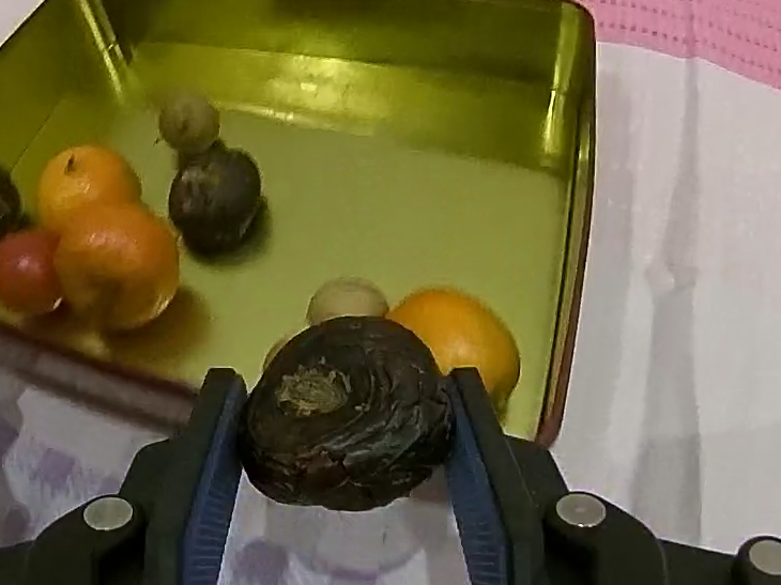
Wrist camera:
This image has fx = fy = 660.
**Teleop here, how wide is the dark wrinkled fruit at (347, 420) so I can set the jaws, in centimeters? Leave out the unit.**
3.4

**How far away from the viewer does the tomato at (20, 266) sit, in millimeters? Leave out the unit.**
208

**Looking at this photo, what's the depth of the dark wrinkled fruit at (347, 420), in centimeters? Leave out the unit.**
10.2

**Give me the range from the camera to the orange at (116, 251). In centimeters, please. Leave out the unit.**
19.4

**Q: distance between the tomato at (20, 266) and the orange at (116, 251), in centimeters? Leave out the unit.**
4.4

